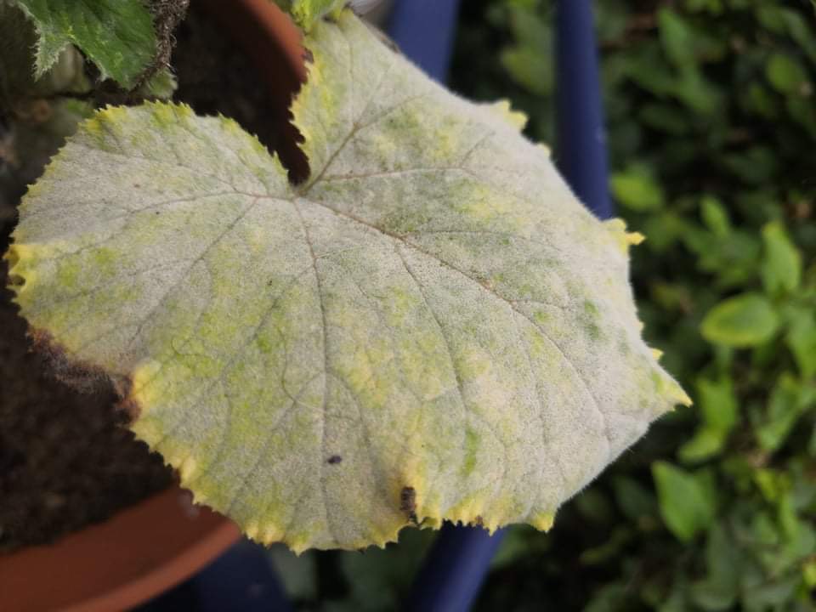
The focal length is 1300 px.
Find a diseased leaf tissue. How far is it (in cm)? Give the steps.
Location: (344, 307)
Endpoints: (23, 210), (686, 399)
Size in pixels = sqrt((686 - 23)^2 + (399 - 210)^2) = 689 px
Physical size ≈ 14.2 cm
Depth = focal length * physical size / size in pixels = 1300 * 14.2 / 689 = 26.8 cm
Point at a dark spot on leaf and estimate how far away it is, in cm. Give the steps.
Location: (83, 372)
Endpoints: (28, 334), (140, 409)
Size in pixels = sqrt((140 - 28)^2 + (409 - 334)^2) = 135 px
Physical size ≈ 2.7 cm
Depth = focal length * physical size / size in pixels = 1300 * 2.7 / 135 = 26.0 cm
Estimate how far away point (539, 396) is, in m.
0.268
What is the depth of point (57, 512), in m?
0.349
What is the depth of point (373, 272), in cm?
27.3
